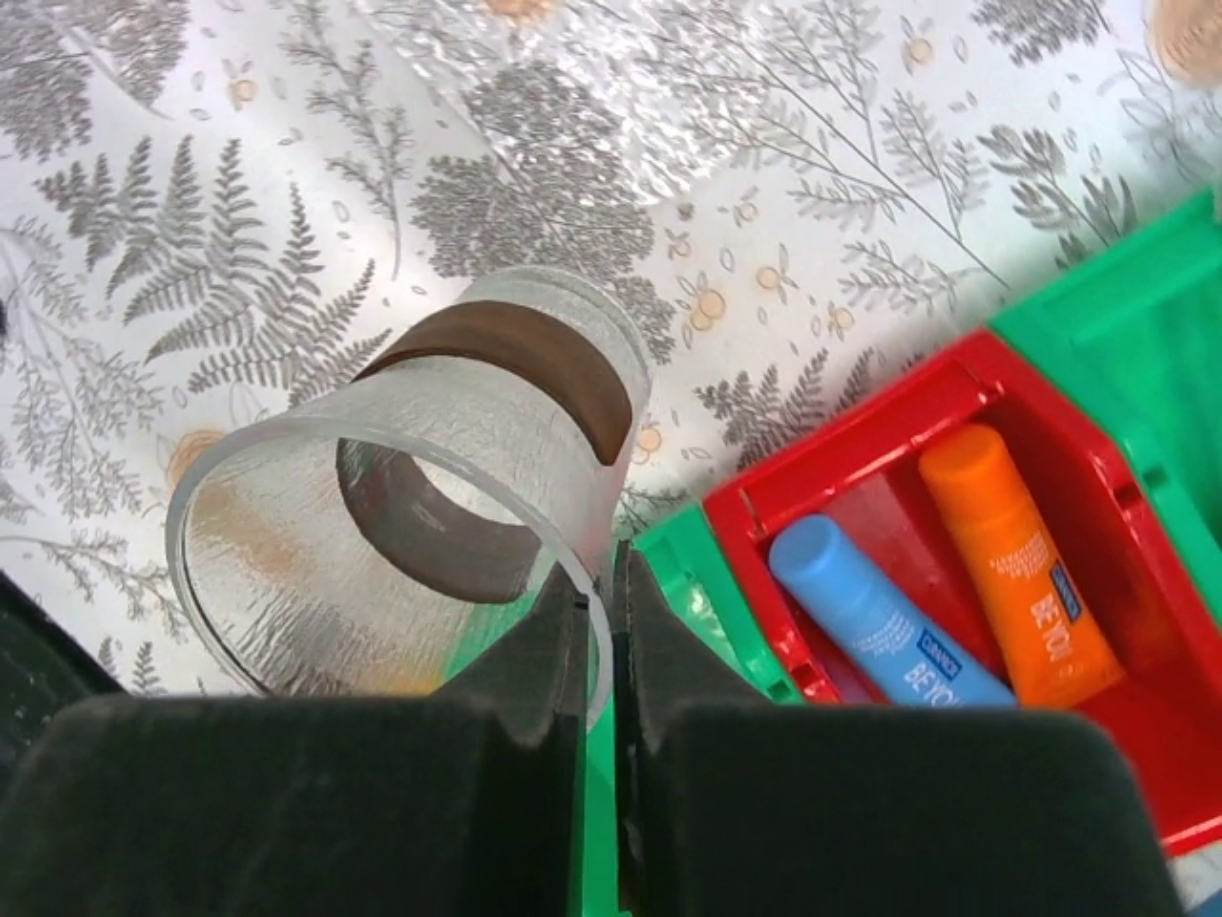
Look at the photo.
Quick check: the orange tube wider than 16 mm?
yes
